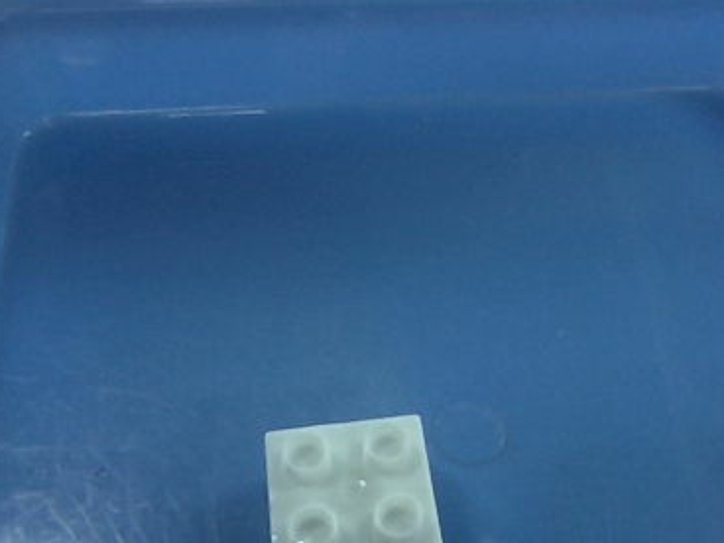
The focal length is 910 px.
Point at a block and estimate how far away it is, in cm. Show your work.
Position in the image: (353, 516)
Edge pixels: (270, 524), (434, 501)
Apparent span = √((434 − 270)² + (524 − 501)²) = 166 px
Physical span ≈ 3.2 cm
Distance from the camera = focal length × physical span ÷ apparent span = 910 × 3.2 ÷ 166 = 17.5 cm
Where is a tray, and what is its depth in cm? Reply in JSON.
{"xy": [638, 225], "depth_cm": 25.3}
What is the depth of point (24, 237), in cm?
23.4
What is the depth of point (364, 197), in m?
0.25
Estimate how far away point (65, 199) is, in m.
0.24
